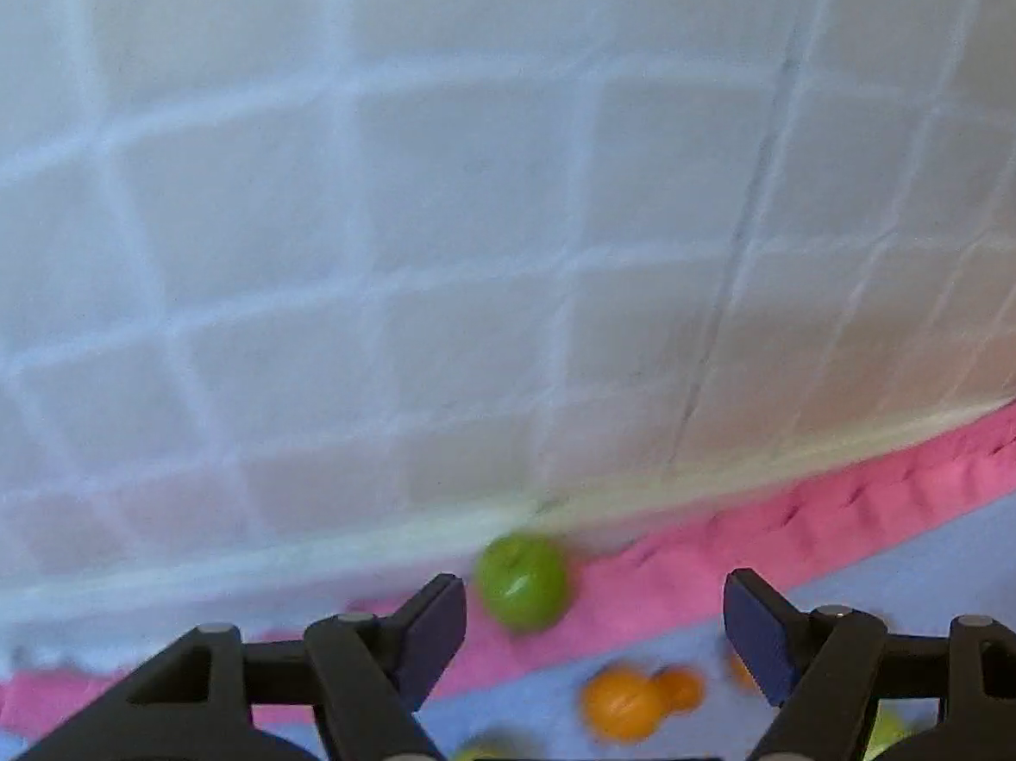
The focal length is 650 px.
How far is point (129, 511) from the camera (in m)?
0.238
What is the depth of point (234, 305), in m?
0.189
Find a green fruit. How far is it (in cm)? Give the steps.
Pixel: (523, 571)
Edge pixels: (509, 534), (538, 630)
Span in the image = sqrt((538 - 509)^2 + (630 - 534)^2) = 100 px
Real span: about 4.9 cm
Distance = focal length * real span / span in the image = 650 * 4.9 / 100 = 31.9 cm
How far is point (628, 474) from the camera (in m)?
0.350
